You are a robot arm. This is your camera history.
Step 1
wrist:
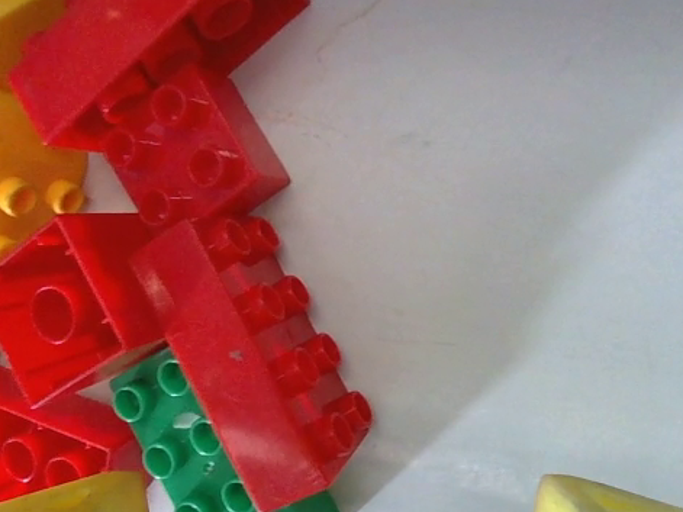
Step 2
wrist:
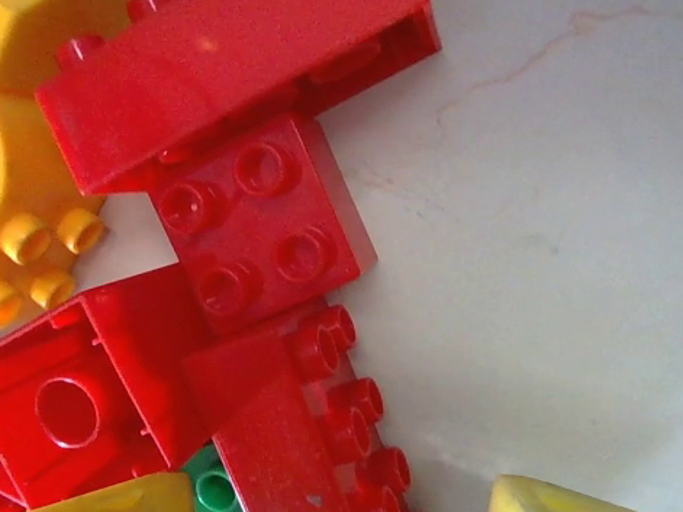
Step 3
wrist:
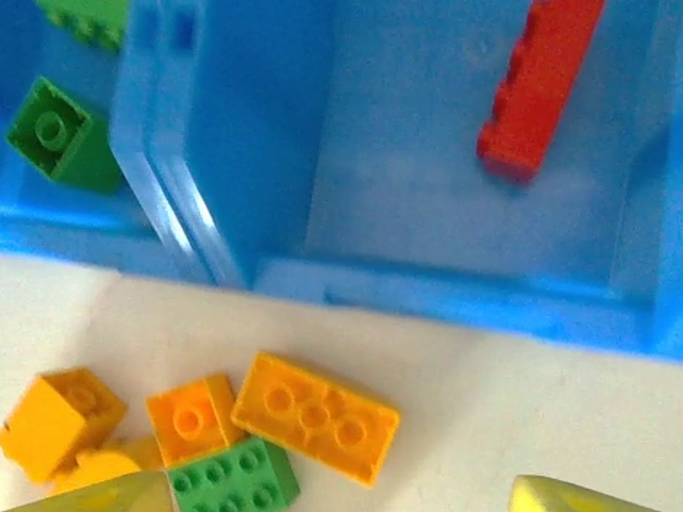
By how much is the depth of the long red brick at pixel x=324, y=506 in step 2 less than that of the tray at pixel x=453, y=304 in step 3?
3.5 in
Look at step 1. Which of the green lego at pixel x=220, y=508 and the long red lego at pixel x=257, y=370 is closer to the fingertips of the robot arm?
the long red lego
